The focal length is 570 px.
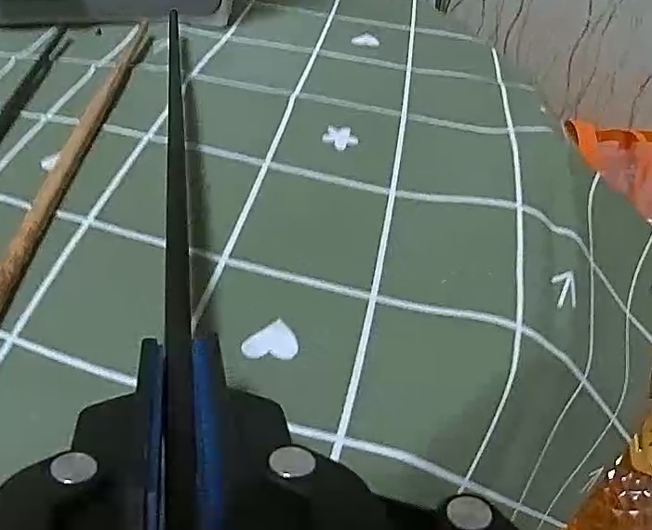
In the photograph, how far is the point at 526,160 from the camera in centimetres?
22.3

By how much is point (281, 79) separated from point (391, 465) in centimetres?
18.2

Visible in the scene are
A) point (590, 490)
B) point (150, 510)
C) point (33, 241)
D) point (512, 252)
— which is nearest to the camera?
point (150, 510)

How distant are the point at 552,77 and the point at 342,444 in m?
0.66

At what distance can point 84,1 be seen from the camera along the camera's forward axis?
26.6 cm

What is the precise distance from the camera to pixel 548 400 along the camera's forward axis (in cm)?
18.1

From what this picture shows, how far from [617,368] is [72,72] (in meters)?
0.28

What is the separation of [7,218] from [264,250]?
0.298 ft

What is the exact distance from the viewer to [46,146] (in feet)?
0.67

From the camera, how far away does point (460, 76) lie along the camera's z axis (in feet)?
0.91

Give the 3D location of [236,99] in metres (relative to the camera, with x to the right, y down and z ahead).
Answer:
(-0.037, -0.072, 0.240)

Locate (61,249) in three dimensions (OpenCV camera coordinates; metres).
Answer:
(-0.085, -0.004, 0.172)

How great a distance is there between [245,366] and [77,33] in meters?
0.22

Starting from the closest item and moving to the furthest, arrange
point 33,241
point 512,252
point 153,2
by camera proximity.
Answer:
point 33,241, point 512,252, point 153,2

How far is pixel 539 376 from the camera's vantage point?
17.5 cm

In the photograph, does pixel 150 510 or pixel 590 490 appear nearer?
pixel 150 510

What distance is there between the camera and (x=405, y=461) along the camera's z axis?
14.3 cm

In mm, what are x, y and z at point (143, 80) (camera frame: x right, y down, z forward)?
(-81, -84, 242)

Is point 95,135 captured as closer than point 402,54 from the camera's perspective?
Yes

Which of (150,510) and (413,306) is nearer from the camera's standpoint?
(150,510)

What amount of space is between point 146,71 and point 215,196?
3.73 inches

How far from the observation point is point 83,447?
0.275 feet

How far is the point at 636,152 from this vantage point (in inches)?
23.77
